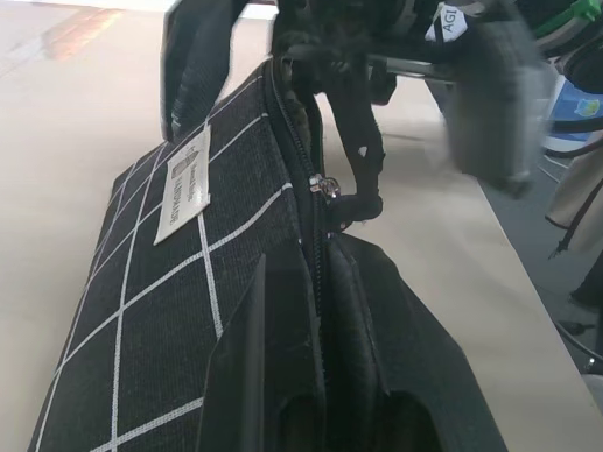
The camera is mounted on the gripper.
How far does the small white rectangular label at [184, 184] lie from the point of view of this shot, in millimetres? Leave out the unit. 173
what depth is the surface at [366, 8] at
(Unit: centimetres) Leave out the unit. 14.2
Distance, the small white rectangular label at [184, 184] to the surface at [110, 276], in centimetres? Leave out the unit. 4.6
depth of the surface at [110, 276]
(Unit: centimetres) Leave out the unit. 17.3
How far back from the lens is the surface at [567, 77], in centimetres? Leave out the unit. 28.7
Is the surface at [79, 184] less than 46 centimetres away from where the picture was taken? yes
